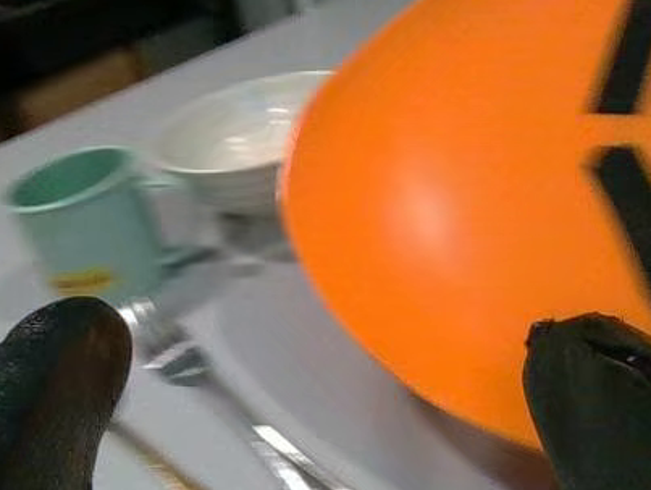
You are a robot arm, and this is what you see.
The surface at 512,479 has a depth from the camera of 25.1 centimetres.
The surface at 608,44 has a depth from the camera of 25.4 centimetres.
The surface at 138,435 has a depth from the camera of 30.5 centimetres.
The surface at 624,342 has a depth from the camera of 8.5 centimetres.
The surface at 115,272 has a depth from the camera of 38.8 centimetres.
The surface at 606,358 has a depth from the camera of 8.4 centimetres.
